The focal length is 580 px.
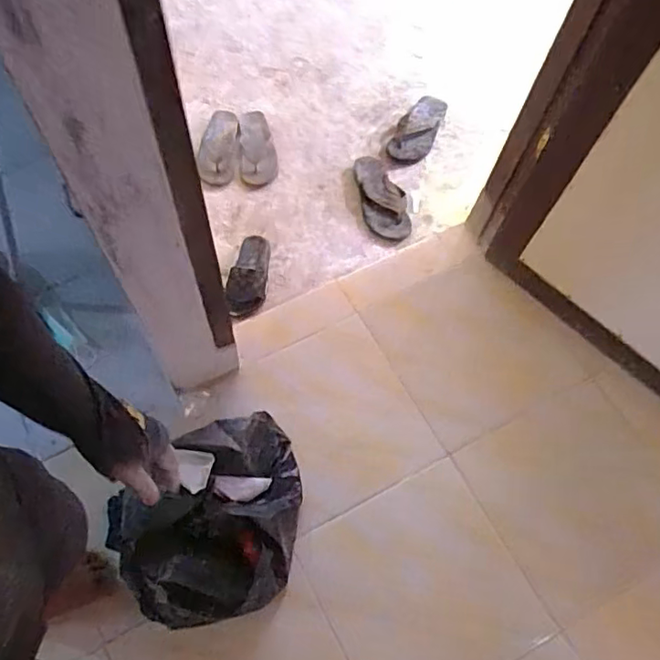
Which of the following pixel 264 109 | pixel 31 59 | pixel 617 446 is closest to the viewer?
pixel 31 59

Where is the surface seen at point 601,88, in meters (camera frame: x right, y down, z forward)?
(0.508, -0.452, 1.136)

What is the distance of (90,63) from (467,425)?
1.059m

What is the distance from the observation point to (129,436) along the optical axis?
1.889 ft

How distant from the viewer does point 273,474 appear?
46.92 inches

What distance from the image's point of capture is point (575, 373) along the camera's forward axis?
1389 millimetres

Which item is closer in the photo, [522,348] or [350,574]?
[350,574]

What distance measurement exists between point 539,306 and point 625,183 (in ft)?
1.118

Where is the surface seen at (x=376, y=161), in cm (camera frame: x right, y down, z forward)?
(12.9, -47.2, 166.4)

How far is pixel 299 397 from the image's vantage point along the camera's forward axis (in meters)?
1.327

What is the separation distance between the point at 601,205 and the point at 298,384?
0.756 meters

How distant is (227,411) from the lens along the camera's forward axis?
1.303 m

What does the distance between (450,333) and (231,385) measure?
556 millimetres

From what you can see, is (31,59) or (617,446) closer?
(31,59)

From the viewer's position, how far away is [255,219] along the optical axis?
155.6 cm

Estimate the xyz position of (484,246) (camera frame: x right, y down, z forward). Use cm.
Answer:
(38.9, -21.0, 149.7)

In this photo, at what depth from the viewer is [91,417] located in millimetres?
552

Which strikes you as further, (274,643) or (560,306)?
(560,306)

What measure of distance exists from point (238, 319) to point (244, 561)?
0.570 metres

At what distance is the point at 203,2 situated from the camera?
1.955 metres

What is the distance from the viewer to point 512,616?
1.122 metres

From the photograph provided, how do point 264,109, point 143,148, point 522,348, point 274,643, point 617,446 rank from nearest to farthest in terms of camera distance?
point 143,148, point 274,643, point 617,446, point 522,348, point 264,109

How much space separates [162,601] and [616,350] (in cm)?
112.2
